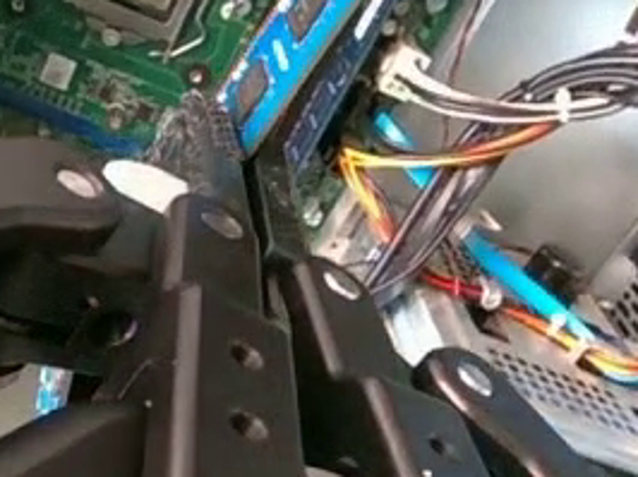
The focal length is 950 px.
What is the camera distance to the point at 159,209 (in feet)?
0.420

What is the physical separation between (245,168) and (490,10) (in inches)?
10.56

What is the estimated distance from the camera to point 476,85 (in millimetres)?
413

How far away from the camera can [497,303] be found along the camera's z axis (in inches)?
15.01

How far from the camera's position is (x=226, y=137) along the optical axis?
150mm

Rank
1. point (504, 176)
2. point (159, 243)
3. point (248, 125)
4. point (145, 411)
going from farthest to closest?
1. point (504, 176)
2. point (248, 125)
3. point (159, 243)
4. point (145, 411)

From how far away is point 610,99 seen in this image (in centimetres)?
34.5

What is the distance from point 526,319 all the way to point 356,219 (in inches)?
3.09

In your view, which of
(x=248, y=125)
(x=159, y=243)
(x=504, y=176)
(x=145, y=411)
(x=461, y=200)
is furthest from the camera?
(x=504, y=176)

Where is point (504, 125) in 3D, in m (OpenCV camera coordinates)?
(0.065, -0.040, 0.356)

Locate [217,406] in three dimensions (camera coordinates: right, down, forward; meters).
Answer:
(-0.009, 0.015, 0.086)

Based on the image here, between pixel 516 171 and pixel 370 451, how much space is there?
35.4 cm

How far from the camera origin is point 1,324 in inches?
4.19

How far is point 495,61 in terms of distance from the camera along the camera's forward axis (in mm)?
408

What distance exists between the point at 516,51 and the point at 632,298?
133mm

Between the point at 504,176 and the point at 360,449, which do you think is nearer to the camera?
the point at 360,449

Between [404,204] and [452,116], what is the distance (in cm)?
3.9

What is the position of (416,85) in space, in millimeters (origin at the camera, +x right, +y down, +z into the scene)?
(34, -56, 360)

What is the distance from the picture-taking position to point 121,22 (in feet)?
1.156

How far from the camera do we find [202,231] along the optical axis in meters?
0.119

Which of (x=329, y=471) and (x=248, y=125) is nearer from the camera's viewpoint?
(x=329, y=471)

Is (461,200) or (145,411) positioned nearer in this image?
(145,411)

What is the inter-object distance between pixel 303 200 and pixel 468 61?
0.288ft
